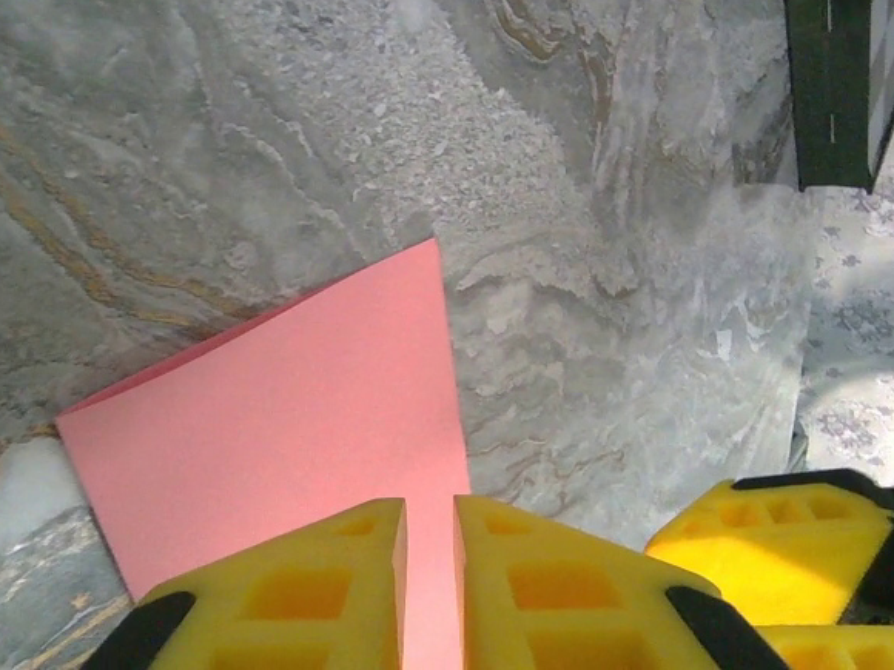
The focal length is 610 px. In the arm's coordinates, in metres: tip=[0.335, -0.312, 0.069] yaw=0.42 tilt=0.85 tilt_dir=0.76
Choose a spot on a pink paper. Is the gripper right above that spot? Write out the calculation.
Pink paper: pixel (315, 408)
Spot straight below the gripper: (244, 432)
Error right in the image ≈ 0.018 m
Error up in the image ≈ -0.001 m
Image right, in the arm's axes = (cos(yaw), sin(yaw)) = (cos(0.42), sin(0.42)) = (0.913, 0.408)
Image up, in the arm's axes = (-sin(yaw), cos(yaw)) = (-0.408, 0.913)
Move = error right × image right + error up × image up = 0.018 × (0.913, 0.408) + (-0.001) × (-0.408, 0.913) = (0.017, 0.006) m
Goal = tip + move = (0.335, -0.312) + (0.017, 0.006) = (0.352, -0.306) m
Distance to move = √(0.017² + 0.006²) = 0.018 m
Lined up (within 0.02 m)? 0.018 < 0.02, so yes
